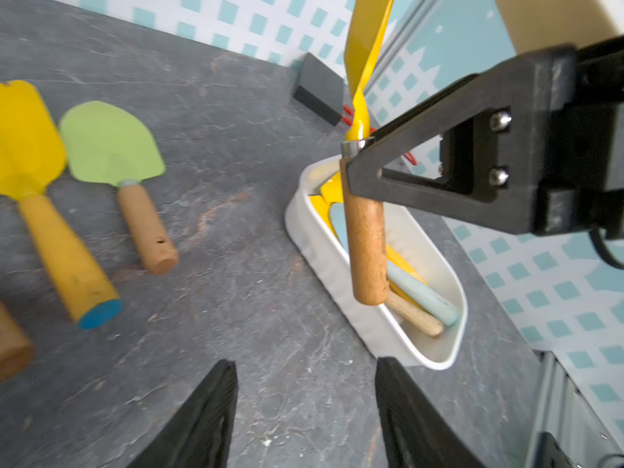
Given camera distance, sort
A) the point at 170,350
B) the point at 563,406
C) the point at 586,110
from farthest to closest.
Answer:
the point at 563,406 → the point at 170,350 → the point at 586,110

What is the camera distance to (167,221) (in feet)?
0.796

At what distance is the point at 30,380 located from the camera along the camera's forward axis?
0.152 m

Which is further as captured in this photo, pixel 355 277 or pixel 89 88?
pixel 89 88

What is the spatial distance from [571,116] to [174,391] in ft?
0.849

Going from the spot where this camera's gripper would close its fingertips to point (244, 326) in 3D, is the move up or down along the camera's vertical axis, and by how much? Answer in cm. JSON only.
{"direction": "down", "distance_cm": 3.1}

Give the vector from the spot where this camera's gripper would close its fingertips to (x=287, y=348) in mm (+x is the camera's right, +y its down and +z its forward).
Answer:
(-21, 54, 155)

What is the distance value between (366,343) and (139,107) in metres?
0.354

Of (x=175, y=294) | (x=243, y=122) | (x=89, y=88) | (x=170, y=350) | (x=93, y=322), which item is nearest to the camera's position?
(x=93, y=322)

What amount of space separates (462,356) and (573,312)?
31.4 centimetres

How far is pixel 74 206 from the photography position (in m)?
0.205

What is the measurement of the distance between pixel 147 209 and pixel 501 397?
0.518 meters

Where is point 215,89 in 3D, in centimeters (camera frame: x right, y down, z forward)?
(-14.1, -19.8, 37.2)

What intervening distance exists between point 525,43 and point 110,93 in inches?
14.04

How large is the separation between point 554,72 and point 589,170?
0.113ft

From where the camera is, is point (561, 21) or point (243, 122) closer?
point (561, 21)

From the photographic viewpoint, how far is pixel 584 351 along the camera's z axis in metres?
0.530

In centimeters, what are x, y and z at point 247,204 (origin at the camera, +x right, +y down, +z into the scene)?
(-7.6, -3.3, 30.6)

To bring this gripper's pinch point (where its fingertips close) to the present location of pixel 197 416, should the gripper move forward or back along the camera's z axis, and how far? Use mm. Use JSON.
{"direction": "back", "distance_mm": 30}

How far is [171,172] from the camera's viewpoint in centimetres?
26.9

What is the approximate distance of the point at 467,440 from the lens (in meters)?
0.326

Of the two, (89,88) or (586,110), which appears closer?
(586,110)

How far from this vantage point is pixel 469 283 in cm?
52.0

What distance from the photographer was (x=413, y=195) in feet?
0.395

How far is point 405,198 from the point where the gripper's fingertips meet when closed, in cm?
8.2

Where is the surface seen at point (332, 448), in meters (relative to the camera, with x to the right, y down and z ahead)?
(0.017, 0.173, 0.233)

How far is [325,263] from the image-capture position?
28.4 centimetres
